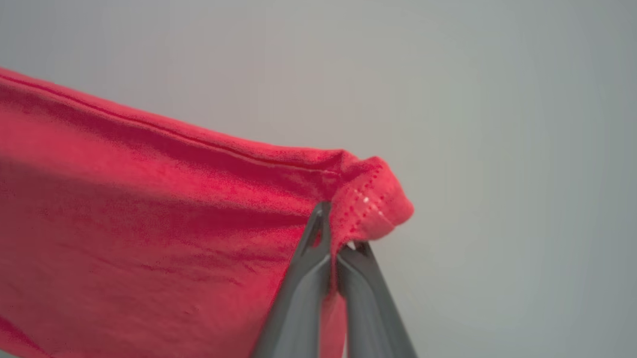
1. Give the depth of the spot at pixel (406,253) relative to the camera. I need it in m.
0.32 m
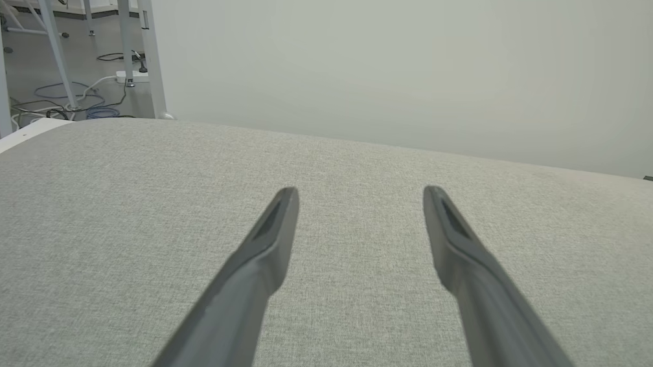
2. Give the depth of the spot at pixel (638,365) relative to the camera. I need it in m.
0.21 m
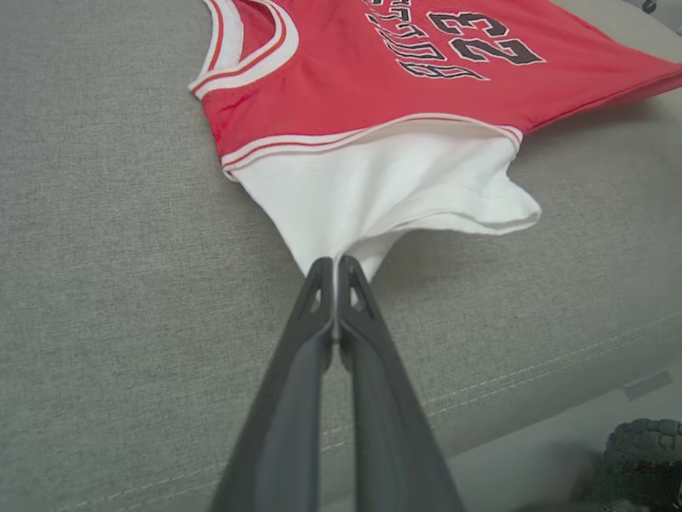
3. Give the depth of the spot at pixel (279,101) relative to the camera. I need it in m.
0.22 m
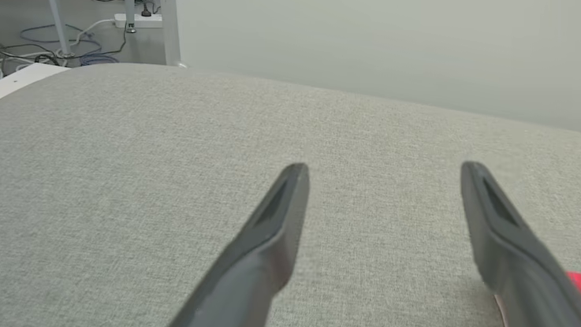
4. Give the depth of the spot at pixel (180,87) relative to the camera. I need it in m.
0.45 m
